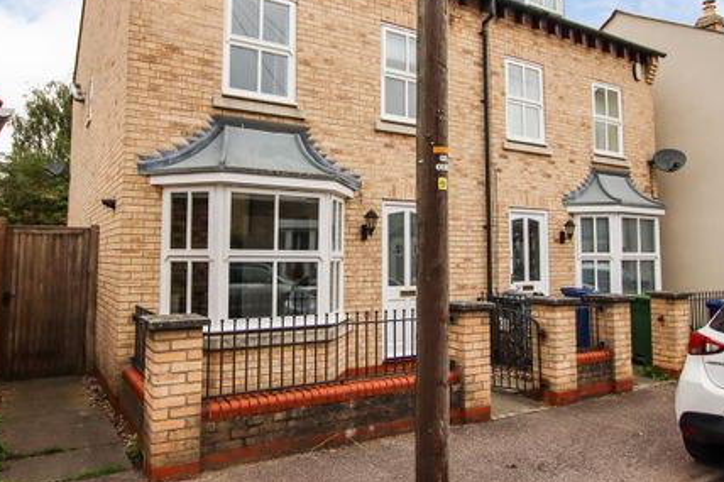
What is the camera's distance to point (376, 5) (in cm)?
851

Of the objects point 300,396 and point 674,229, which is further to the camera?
point 674,229

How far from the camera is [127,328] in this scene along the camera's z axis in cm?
642

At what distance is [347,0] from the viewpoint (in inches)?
324

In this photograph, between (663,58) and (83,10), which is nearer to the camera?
(83,10)

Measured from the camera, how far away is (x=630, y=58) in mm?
12089

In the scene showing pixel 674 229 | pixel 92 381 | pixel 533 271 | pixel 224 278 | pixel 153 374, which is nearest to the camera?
pixel 153 374

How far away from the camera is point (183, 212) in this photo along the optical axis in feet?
21.3

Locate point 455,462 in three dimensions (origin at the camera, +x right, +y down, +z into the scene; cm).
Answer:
(78, 184, 485)

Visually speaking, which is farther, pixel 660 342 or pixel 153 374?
pixel 660 342

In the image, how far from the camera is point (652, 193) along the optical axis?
12.4 meters

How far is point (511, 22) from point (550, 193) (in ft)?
10.6

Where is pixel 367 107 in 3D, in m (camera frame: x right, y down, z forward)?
(0.09, -2.01, 8.31)

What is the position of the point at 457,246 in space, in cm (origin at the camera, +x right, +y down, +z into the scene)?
(153, 7, 910)

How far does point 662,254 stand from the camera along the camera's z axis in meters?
12.8

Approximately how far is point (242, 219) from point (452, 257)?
393 cm

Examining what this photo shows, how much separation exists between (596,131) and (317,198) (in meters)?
7.30

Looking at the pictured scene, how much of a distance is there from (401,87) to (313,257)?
3.50 metres

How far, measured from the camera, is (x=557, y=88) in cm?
1075

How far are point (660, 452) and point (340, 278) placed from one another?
152 inches

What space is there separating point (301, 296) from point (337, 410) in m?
1.90

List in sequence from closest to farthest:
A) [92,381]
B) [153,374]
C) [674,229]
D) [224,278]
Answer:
[153,374] < [224,278] < [92,381] < [674,229]

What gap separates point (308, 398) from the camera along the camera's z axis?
5.00 metres
